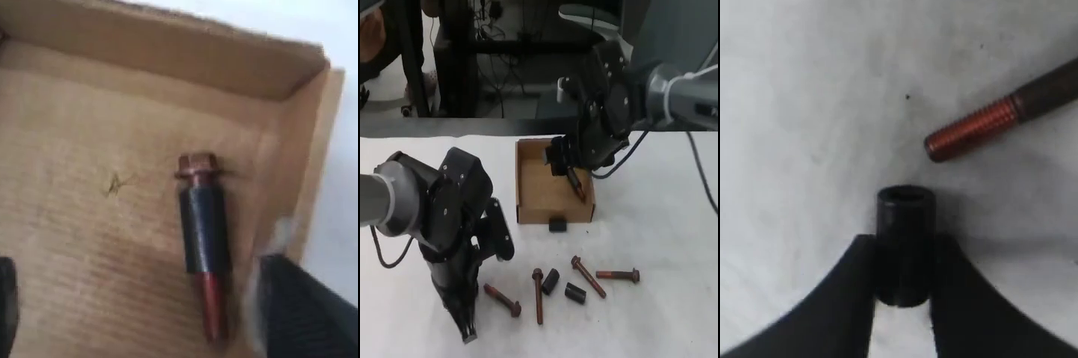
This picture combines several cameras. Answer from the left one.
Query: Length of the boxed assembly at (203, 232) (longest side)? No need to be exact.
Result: roughly 7 centimeters
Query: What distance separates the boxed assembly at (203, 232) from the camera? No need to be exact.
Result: roughly 17 centimeters
